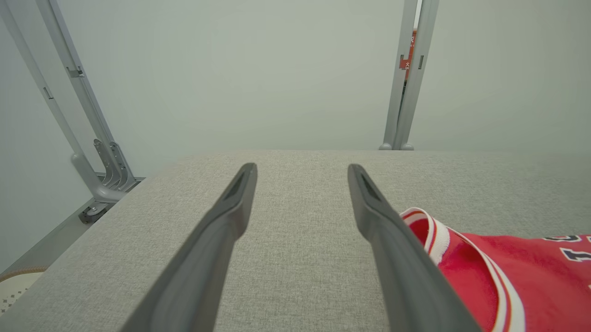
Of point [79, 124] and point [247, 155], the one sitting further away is point [79, 124].
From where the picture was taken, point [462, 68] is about 581mm away.
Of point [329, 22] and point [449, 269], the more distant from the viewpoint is point [329, 22].
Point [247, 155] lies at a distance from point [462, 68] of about 600mm.
